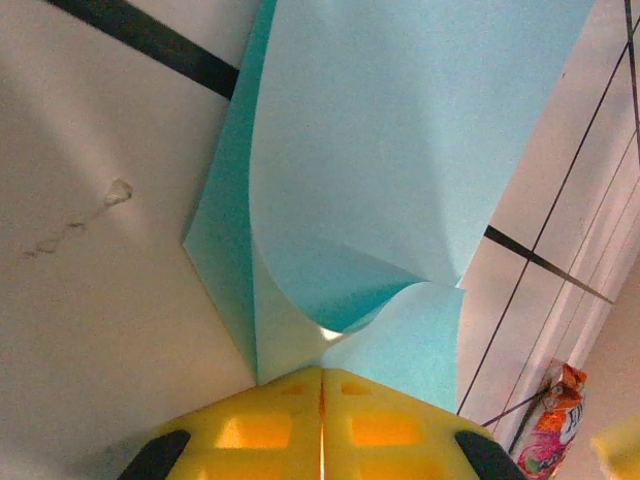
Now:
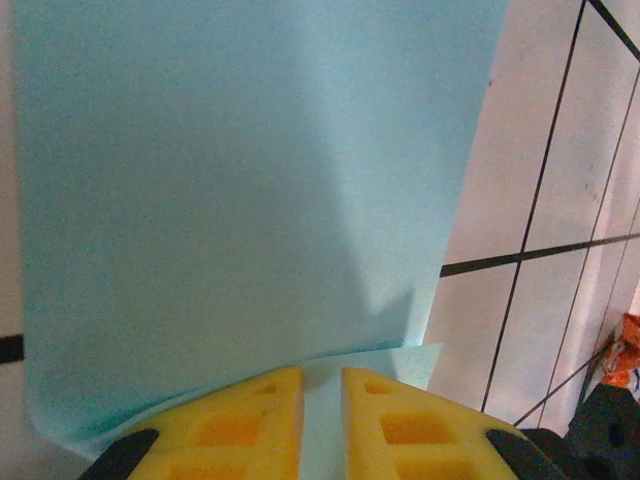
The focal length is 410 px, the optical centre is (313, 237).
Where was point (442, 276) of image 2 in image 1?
[485, 235]
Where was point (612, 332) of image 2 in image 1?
[550, 381]
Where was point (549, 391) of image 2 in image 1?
[504, 410]
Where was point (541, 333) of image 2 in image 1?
[517, 345]
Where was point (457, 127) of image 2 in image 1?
[536, 96]
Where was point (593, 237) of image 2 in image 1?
[570, 271]
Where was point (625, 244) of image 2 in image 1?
[583, 293]
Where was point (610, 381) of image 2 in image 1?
[550, 417]
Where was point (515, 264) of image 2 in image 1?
[525, 260]
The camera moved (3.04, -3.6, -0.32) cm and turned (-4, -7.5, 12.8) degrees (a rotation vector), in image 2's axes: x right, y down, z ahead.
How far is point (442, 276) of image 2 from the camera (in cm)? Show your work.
Same point in image 1: (485, 235)
Lens distortion: small
Corrected for the turn = (485, 235) rotated by (4, 7.5, -12.8) degrees = (545, 158)
Parallax in y = 158 - 276 = -118 px
Pixels from centre = 158 - 237 = -79 px
Depth = (focal length * move down - pixels from centre * move ahead) / parallax = (410 * (-3.6) - (-79) * (-0.32)) / (-118) = (-1476 - 25.28) / (-118) = -1501.28 / (-118) = 12.7 cm
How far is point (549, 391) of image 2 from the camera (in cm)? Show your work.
Same point in image 1: (504, 410)
Lens distortion: small
Corrected for the turn = (504, 410) rotated by (4, 7.5, -12.8) degrees = (601, 335)
Parallax in y = 335 - 391 = -56 px
Pixels from centre = 335 - 237 = 98 px
Depth = (focal length * move down - pixels from centre * move ahead) / parallax = (410 * (-3.6) - 98 * (-0.32)) / (-56) = (-1476 - (-31.36)) / (-56) = -1444.64 / (-56) = 25.8 cm
